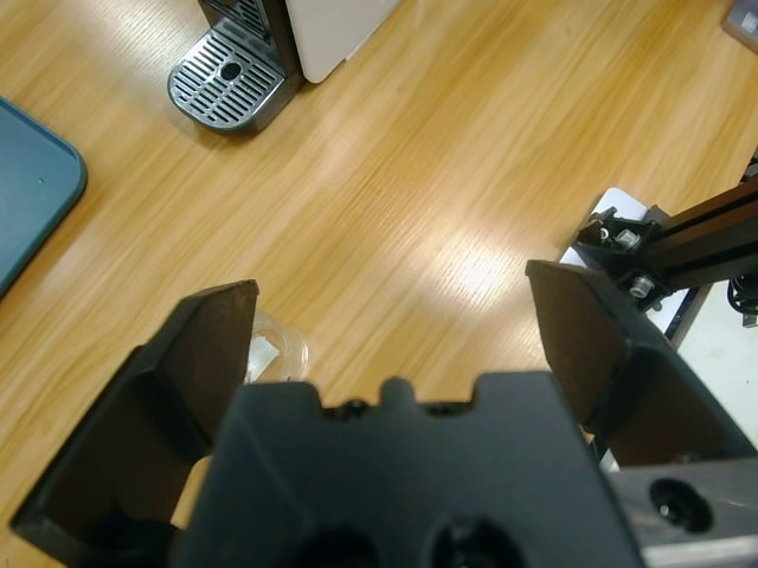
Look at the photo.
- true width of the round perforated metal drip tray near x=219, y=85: 82 millimetres.
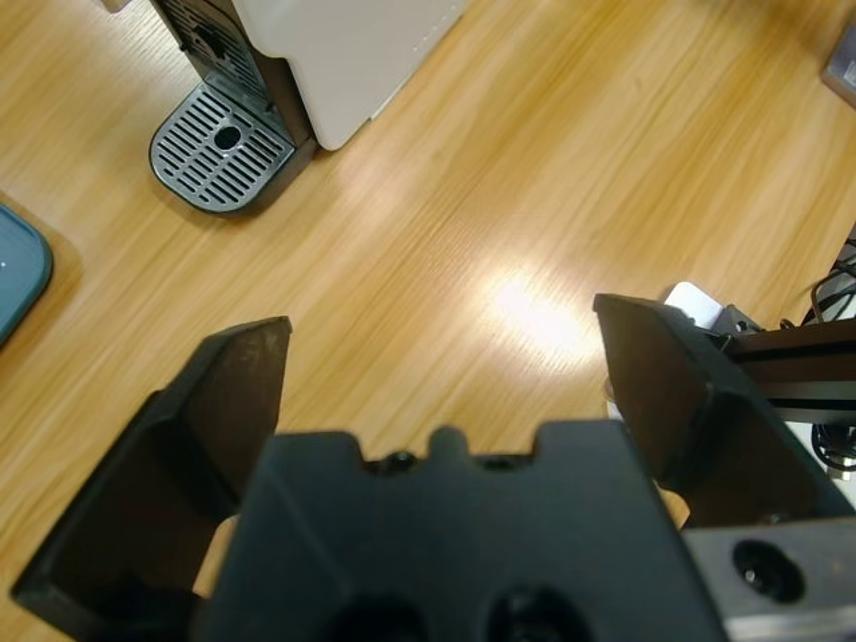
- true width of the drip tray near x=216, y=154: 84 millimetres.
